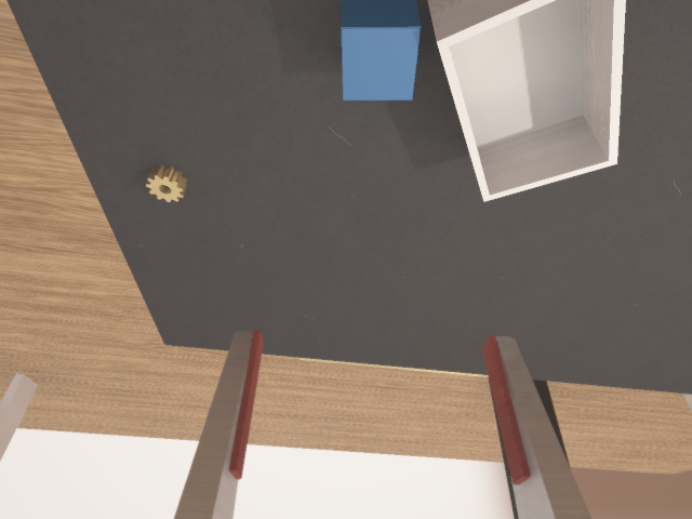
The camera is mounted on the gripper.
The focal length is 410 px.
How far to the left or right of where the gripper is pointing is the gear?
Answer: 17.3 centimeters left, roughly.
Is pixel <152, 137> on the left or right of the gripper as seen in the photo?
Answer: Left, as far as I can tell.
How much does the wrist need to advance for the fingertips to be even with the cube?
Answer: Still 18.7 centimeters.
Tell me the sideways offset of the cube relative to the end effector.
Answer: About 0.9 centimeters right, I think.
Do we move right or left to line up with the bin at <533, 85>?
Answer: Right for the bin.
